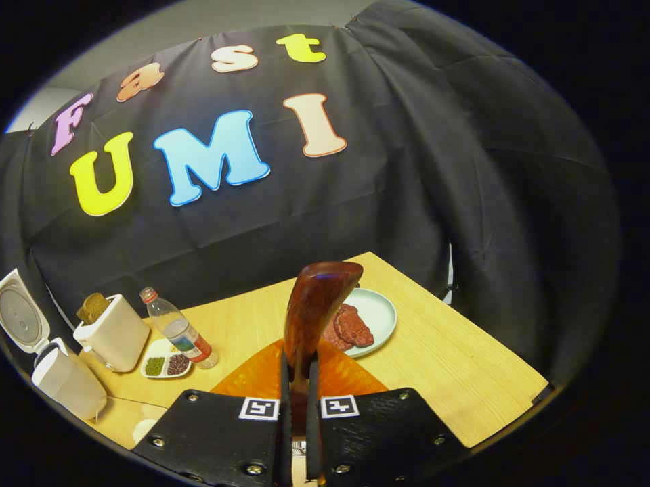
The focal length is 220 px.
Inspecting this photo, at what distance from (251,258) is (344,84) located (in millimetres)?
850

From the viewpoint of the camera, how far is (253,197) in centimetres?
66.4

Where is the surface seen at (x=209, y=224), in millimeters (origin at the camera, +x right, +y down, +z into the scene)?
(-375, -71, 640)

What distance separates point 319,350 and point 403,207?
2.374 feet

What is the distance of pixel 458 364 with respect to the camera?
0.245 meters

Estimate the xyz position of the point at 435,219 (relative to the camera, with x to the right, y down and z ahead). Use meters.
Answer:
(0.397, -0.097, 0.701)

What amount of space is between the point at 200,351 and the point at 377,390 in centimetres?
38.7

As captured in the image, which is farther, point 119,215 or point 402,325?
point 119,215

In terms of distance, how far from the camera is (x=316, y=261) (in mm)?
782

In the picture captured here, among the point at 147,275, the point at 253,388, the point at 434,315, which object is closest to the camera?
the point at 253,388

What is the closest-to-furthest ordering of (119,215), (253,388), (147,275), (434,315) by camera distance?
(253,388) → (434,315) → (119,215) → (147,275)

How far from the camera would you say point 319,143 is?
0.680 meters

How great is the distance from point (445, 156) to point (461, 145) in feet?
0.260

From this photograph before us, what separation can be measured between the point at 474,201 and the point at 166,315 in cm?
86.0

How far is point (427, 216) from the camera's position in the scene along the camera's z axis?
2.337 ft

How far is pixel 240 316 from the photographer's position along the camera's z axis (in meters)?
0.506

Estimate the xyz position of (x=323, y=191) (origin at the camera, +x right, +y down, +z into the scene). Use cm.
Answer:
(-0.3, -20.2, 72.2)

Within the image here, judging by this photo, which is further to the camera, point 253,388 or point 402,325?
point 402,325

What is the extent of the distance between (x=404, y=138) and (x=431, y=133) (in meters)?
0.115

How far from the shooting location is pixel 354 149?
0.716 m

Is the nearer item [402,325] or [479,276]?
[402,325]

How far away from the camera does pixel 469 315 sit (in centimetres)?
63.1

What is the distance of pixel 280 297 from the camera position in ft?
1.837
